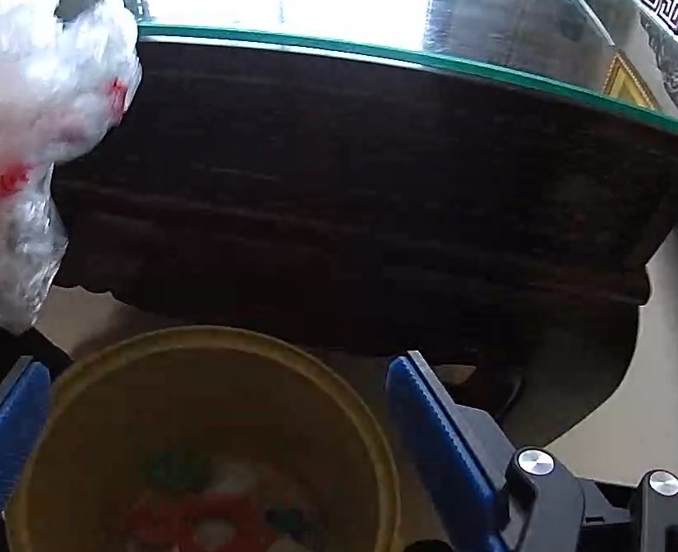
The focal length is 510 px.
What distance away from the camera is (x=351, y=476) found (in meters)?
0.396

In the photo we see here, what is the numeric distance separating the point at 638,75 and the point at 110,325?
27.76 inches

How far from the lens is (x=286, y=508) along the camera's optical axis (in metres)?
0.524

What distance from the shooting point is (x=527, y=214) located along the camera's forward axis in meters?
0.308

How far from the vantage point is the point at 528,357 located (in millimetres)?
387

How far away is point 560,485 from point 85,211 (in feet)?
1.175

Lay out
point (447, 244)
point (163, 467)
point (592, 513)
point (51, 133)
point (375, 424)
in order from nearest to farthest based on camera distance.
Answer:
point (592, 513) → point (51, 133) → point (447, 244) → point (375, 424) → point (163, 467)

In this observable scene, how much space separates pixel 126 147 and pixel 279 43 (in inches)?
5.35

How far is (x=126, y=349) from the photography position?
0.380m

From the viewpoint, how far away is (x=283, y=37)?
0.226 m

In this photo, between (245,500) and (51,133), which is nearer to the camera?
(51,133)

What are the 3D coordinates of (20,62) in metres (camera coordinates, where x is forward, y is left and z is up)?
(0.102, 0.079, 0.055)

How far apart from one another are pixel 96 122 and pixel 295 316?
0.280 metres

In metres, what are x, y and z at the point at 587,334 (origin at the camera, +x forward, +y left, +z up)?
(0.362, -0.198, -0.048)

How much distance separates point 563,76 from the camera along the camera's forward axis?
9.13 inches

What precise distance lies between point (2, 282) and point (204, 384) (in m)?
0.328

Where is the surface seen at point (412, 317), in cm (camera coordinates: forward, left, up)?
(37.2, -5.5, -3.1)

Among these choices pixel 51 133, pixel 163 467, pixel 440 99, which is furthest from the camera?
pixel 163 467

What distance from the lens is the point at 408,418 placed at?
111mm

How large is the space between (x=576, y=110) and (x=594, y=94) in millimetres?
16

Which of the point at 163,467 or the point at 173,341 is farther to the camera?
the point at 163,467

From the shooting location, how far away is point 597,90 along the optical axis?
9.01 inches
